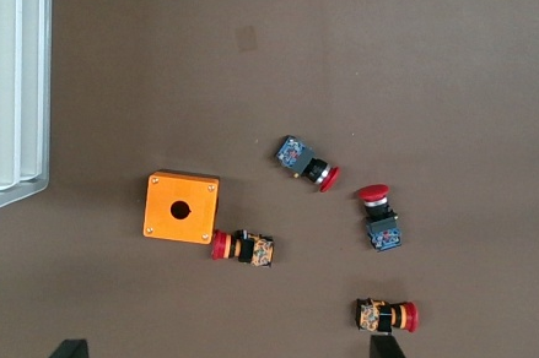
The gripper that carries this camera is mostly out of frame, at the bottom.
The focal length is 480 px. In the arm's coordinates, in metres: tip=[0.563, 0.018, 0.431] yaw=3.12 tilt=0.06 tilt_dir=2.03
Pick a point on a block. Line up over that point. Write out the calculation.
Block: pixel (179, 199)
Spot straight below the gripper: (244, 170)
Gap right in the picture ≈ -0.074 m
Gap up in the picture ≈ -0.022 m
Picture right, in the arm's axes = (cos(yaw), sin(yaw)) = (cos(3.12), sin(3.12)) = (-1.000, 0.022)
Picture up, in the arm's axes = (-sin(yaw), cos(yaw)) = (-0.022, -1.000)
Move = gap right * picture right + gap up * picture up = -0.074 * (-1.000, 0.022) + (-0.022) * (-0.022, -1.000) = (0.074, 0.020) m
Target = tip + move = (0.563, 0.018) + (0.074, 0.020) = (0.637, 0.038) m
Length of the move = sqrt(0.074^2 + 0.020^2) = 0.077 m
Already lined up (within 0.02 m)? 0.077 >= 0.02, so no
